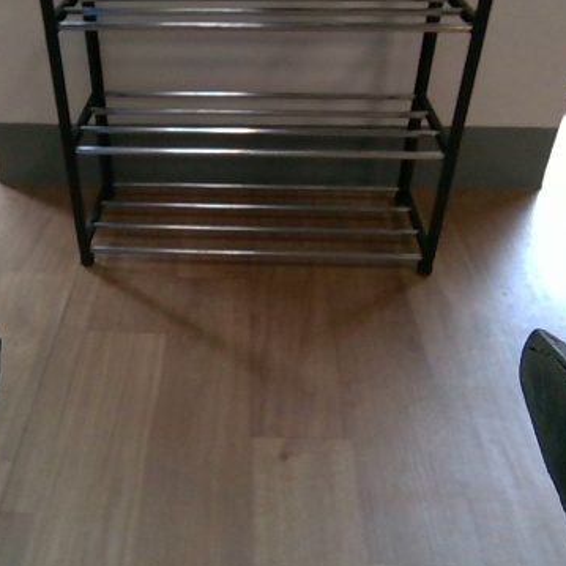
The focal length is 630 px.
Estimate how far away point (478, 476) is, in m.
0.64
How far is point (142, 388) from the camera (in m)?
0.74
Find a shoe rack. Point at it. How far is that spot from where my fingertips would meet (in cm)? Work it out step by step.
Where the fingertips would meet: pixel (259, 345), depth: about 10.0 cm
Shoe rack: pixel (249, 224), depth: about 101.9 cm
Forward = object depth - fingertip depth = 101.9 - 10.0 = 91.9 cm
Right of the fingertips: about 5.7 cm
Down from the fingertips: about 1.0 cm
Distance = sqrt(forward^2 + right^2 + down^2) = sqrt(91.9^2 + 5.7^2 + 1.0^2) = 92.1 cm
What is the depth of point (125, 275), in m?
0.91
